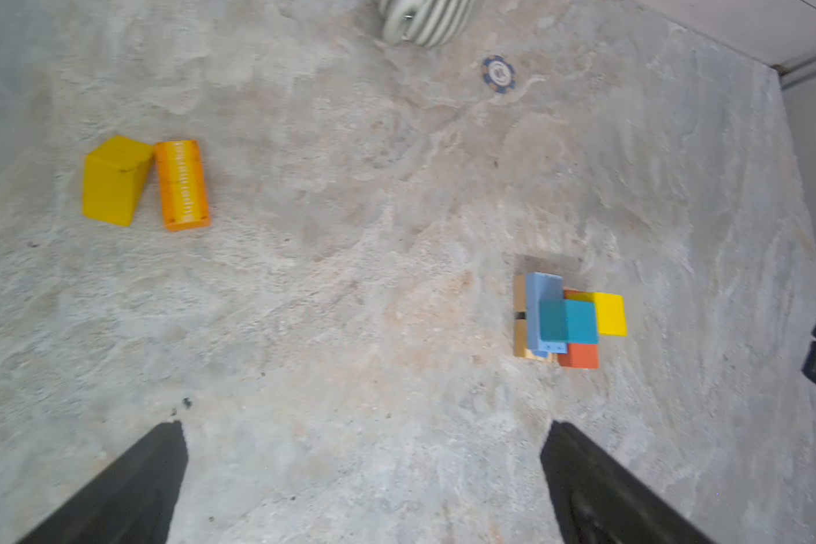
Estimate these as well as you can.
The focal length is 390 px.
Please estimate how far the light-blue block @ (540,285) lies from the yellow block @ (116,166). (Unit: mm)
It comes to 328 millimeters.
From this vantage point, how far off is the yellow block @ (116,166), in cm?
Estimated at 24.6 centimeters.
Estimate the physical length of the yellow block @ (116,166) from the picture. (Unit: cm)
It's 5.5 centimeters long.
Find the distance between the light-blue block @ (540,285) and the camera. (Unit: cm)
33.0 centimeters, roughly.
